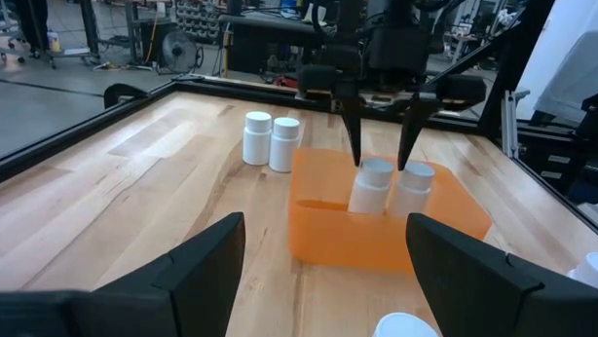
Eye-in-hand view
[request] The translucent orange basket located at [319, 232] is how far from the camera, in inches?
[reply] Depth: 11.0 in.
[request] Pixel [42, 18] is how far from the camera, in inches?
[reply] Depth: 121.2 in.
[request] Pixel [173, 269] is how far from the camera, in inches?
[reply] Depth: 2.6 in.
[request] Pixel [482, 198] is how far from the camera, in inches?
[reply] Depth: 17.2 in.
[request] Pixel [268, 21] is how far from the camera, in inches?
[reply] Depth: 40.5 in.
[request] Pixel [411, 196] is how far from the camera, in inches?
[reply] Depth: 13.6 in.
